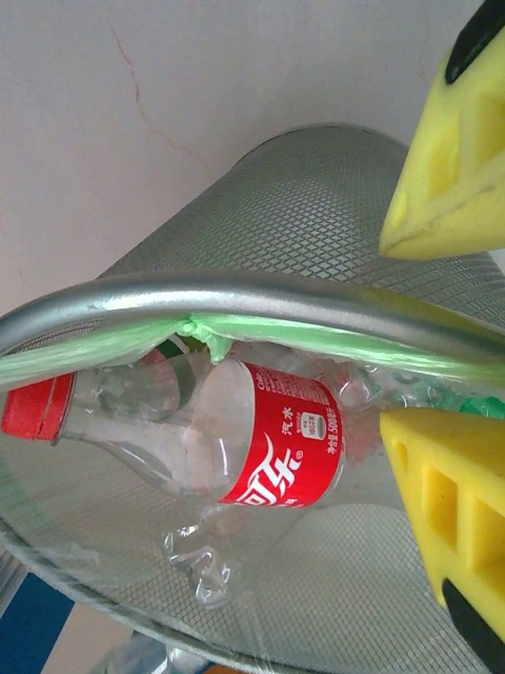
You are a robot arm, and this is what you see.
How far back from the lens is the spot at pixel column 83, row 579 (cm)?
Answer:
22
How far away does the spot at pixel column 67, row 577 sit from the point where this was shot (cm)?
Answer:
21
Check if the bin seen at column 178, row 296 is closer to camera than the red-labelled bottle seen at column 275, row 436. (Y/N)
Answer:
Y
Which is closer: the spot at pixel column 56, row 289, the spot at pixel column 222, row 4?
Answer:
spot at pixel column 222, row 4
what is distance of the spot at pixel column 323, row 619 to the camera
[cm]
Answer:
25
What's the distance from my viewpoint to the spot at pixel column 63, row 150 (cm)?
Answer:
36
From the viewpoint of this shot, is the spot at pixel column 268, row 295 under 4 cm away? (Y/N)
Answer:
N
